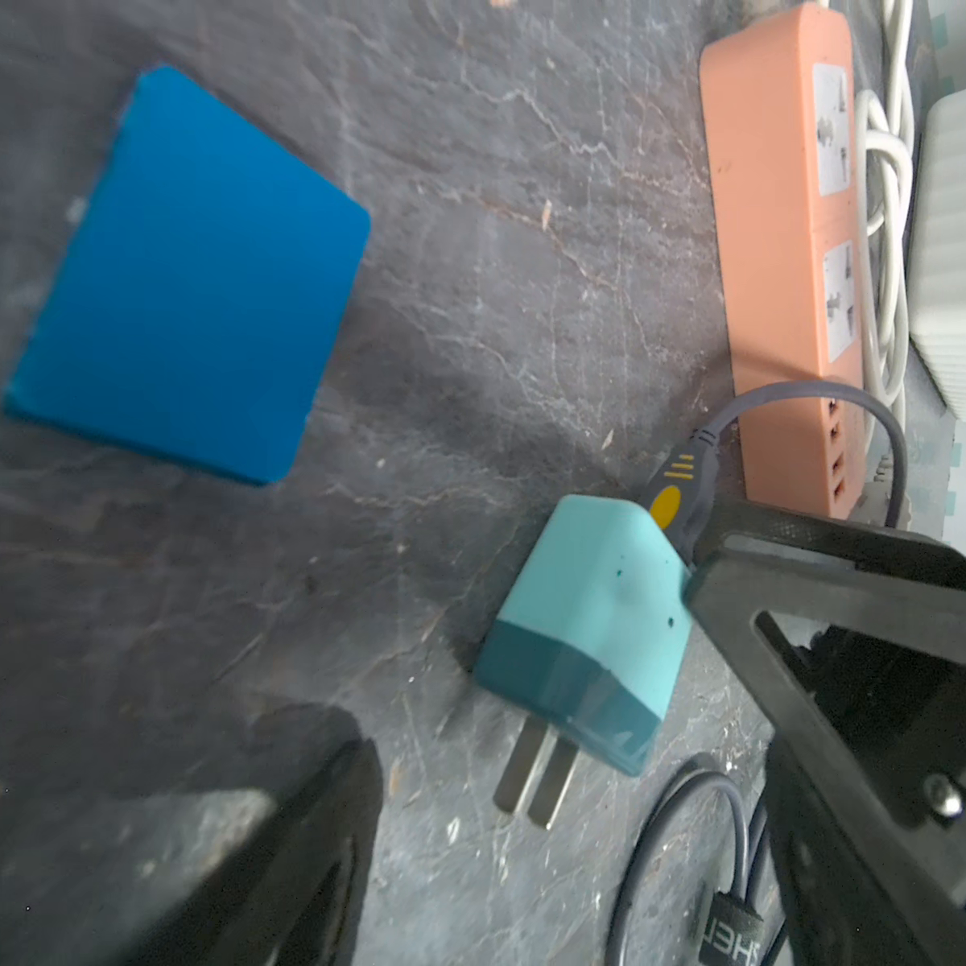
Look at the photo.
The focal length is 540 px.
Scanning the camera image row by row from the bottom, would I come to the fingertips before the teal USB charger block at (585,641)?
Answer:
yes
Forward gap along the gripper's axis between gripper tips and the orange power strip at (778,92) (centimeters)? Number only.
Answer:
12.0
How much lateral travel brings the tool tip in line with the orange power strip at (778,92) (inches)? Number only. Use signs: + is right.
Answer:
2.4
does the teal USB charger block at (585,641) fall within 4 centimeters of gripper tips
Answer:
yes
